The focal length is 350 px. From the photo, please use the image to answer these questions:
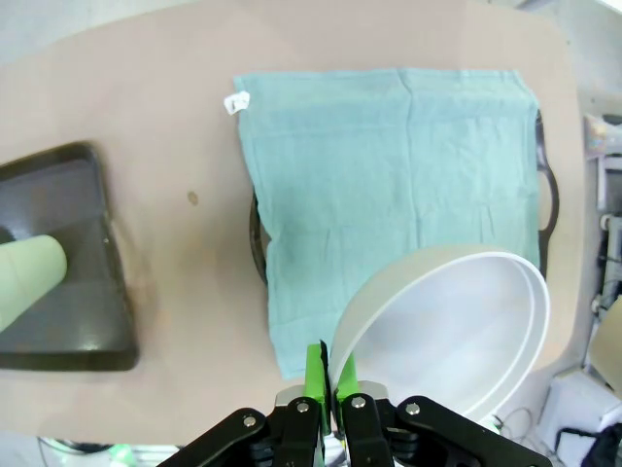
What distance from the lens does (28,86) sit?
0.325m

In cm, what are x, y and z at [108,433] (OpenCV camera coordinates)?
(-31.8, 30.6, 43.1)

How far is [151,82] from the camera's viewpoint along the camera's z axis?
1.160 feet

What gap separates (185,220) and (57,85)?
0.252m

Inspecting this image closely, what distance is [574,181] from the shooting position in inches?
17.57

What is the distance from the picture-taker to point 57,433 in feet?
1.385

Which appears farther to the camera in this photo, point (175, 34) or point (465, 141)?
point (465, 141)

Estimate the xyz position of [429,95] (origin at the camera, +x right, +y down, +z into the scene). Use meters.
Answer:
(0.136, -0.163, 0.365)

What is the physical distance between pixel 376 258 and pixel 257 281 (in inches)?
5.68

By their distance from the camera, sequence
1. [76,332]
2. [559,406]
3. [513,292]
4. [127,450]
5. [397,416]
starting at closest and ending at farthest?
[397,416] < [513,292] < [76,332] < [127,450] < [559,406]

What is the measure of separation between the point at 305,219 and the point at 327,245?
1.57 inches

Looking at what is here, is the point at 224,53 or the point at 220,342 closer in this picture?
the point at 224,53

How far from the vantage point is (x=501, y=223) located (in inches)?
16.96

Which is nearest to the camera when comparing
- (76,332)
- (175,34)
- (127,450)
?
(175,34)

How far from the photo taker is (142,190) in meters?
0.376

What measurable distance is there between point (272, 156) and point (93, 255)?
25.0cm

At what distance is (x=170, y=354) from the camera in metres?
0.418

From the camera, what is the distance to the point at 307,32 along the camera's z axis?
36.5 centimetres

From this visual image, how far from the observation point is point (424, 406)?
94 mm

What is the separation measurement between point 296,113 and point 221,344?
0.292 meters

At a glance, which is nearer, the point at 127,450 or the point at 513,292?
the point at 513,292

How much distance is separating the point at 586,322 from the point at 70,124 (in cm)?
243.5

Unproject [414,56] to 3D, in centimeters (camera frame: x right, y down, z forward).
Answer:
(12.9, -22.5, 38.5)
